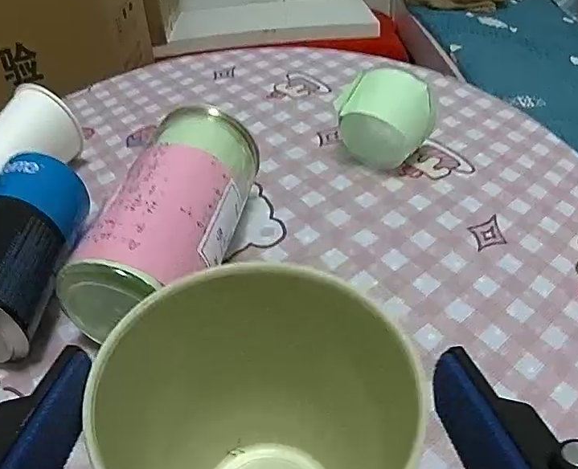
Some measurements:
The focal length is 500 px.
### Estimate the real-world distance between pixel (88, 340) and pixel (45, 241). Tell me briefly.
approx 2.3 inches

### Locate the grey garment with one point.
I'd need a view that shows the grey garment, and this one doesn't.

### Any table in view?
yes

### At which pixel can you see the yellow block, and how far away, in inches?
I don't see any yellow block in this image.

